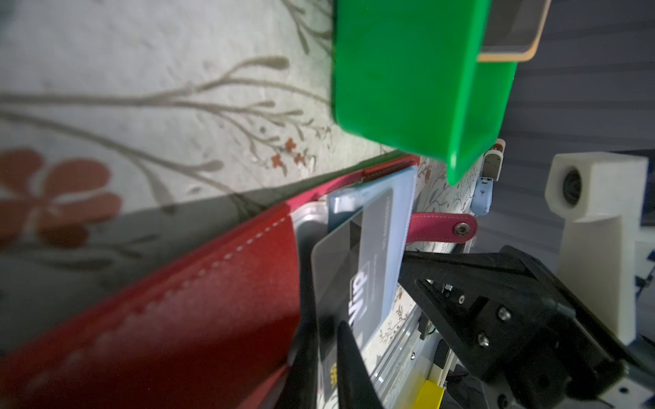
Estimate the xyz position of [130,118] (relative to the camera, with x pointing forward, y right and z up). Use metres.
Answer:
(0.039, -0.034, 0.014)

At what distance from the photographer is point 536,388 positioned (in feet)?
0.41

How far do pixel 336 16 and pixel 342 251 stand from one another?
0.07 meters

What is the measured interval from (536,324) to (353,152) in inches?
5.26

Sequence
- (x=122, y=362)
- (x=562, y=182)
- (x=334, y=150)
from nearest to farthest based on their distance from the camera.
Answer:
(x=122, y=362)
(x=334, y=150)
(x=562, y=182)

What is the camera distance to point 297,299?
72 millimetres

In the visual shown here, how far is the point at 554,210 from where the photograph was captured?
0.445 feet

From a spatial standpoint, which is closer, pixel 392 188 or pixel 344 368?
pixel 344 368

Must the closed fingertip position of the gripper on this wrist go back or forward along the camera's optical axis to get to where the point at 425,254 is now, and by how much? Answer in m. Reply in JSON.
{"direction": "forward", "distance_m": 0.068}

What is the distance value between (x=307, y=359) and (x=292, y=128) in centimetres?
6.7

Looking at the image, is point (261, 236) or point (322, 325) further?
point (322, 325)

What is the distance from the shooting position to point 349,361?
0.07 metres

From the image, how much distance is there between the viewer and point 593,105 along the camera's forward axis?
0.42 meters

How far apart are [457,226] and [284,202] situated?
0.467 feet

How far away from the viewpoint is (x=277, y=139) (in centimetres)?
6.4

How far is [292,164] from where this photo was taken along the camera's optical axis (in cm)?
7.0

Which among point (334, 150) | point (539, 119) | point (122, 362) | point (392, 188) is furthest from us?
point (539, 119)

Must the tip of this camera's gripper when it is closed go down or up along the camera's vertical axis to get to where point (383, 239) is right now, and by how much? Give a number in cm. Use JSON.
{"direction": "up", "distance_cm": 3.5}

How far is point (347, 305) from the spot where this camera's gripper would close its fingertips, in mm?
15

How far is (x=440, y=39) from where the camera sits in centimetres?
4.6

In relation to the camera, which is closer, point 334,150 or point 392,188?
point 334,150

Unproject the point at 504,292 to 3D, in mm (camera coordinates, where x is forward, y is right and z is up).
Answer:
(131, 101, -47)

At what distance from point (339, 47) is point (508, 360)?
0.18m

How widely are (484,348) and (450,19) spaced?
0.17 metres

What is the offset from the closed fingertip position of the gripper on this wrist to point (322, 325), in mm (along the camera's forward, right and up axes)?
(-8, -1, 9)

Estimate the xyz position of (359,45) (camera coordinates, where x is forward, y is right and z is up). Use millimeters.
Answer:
(62, 9, 41)

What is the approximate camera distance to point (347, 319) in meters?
0.10
